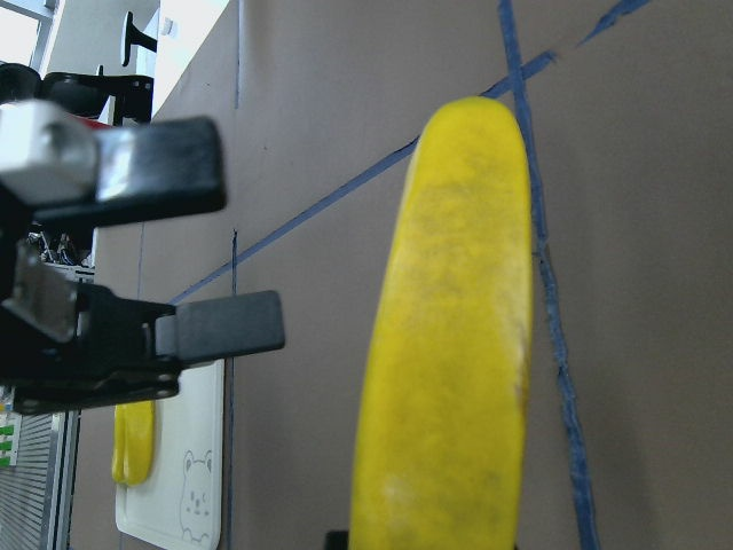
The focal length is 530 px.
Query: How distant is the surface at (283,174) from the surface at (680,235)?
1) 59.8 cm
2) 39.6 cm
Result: 2
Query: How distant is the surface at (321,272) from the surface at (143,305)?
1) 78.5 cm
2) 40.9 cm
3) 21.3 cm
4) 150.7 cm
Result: 3
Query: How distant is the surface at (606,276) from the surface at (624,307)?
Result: 1.8 cm
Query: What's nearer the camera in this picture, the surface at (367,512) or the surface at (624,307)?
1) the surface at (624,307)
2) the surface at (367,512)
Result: 2
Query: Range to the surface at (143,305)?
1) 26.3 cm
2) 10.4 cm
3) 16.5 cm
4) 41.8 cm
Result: 1
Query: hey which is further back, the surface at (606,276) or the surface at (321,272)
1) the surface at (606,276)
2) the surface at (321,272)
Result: 2
